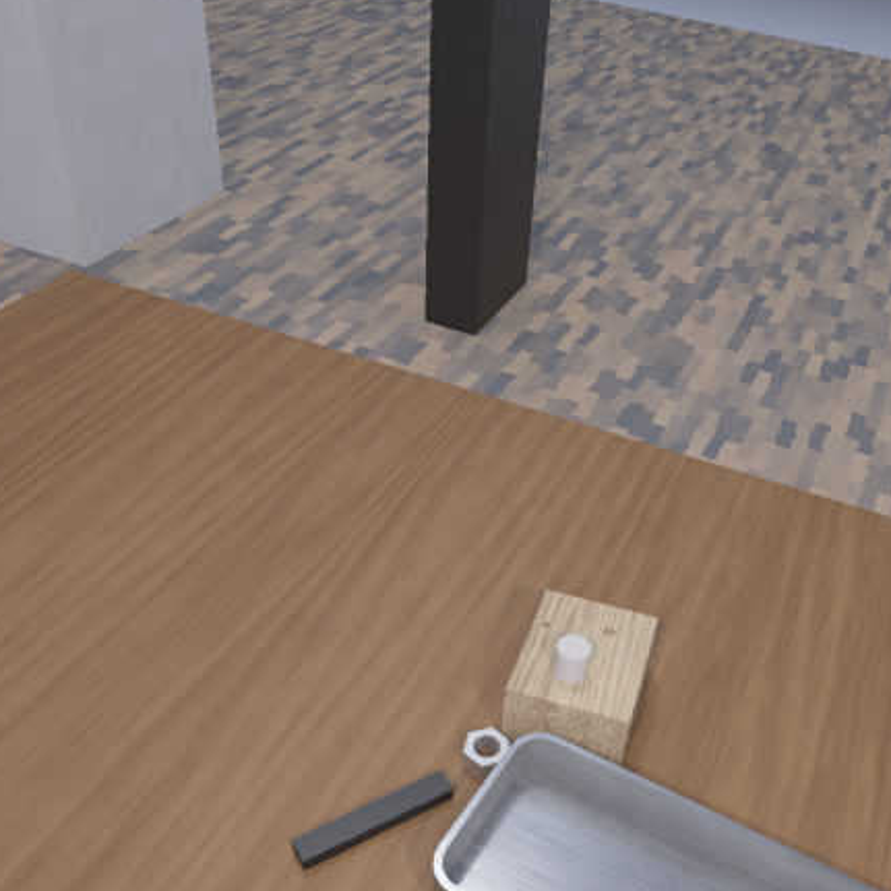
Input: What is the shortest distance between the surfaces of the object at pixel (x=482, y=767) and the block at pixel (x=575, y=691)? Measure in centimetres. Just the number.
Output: 0.6
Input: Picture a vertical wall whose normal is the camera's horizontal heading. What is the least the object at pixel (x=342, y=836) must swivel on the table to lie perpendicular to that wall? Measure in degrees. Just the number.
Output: 59
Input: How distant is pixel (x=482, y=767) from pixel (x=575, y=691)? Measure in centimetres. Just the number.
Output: 7.1
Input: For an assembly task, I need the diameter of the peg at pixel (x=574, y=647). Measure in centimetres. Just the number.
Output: 2.1
